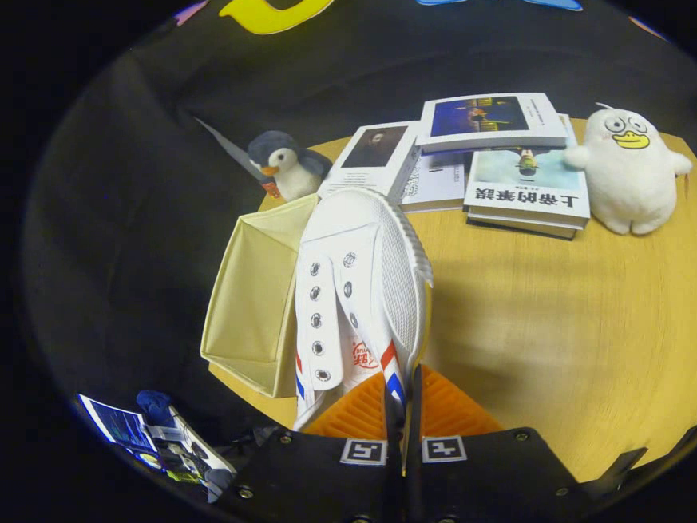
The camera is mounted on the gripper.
### Determine the distance from the round wooden table at column 587, row 328 to pixel column 235, row 215.
125.1 centimeters

### How far from the camera would you say the round wooden table at column 587, row 328 is?
18.7 centimeters

### is pixel column 599, row 210 behind pixel column 446, row 405 depth-wise
yep

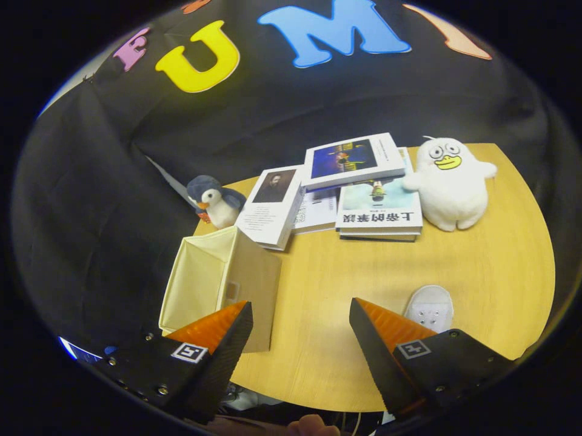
### Determine the distance from the desk at column 331, row 284 to pixel column 231, row 129.
70.1 centimeters

### How far from the camera would you say pixel column 231, row 129 is?
67.6 centimeters

### is the desk at column 331, row 284 behind pixel column 321, row 226 depth-wise
nope

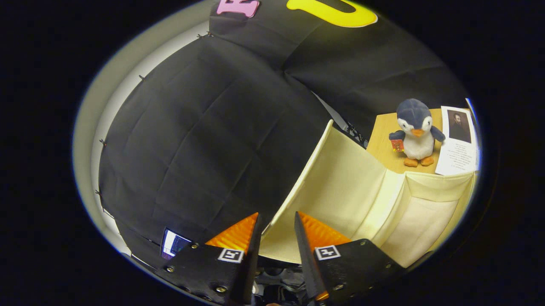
### Determine the distance from pixel column 327, row 89 to the wooden tabletop at column 381, row 136.
46.2 centimeters

### How far from the camera would you say pixel column 318, row 136 is?
84.1 centimeters

### is pixel column 225, row 207 behind the wooden tabletop at column 381, row 136 depth-wise
yep

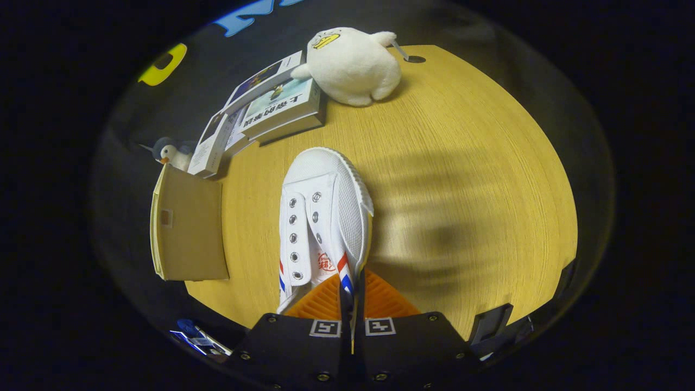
### Determine the distance from pixel column 376, row 71 to pixel column 423, row 239.
25.9 centimeters

### How far from the camera would you say pixel column 376, row 71 is?
17.7 centimeters

